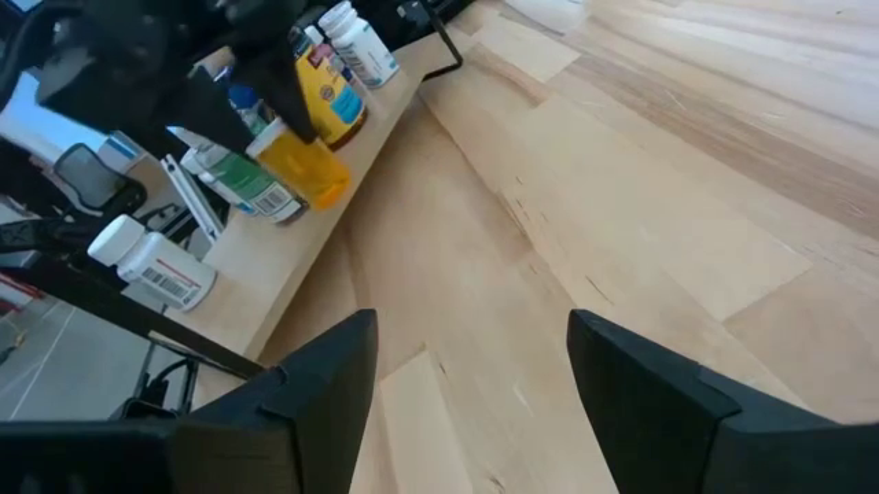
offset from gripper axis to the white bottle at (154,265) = left: 257 millimeters and down: 93 millimeters
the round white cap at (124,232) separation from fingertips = 382 millimeters
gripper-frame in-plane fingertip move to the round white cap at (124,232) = left: 275 millimeters and down: 62 millimeters
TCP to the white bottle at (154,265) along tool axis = 260 millimeters
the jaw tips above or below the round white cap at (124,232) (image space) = below
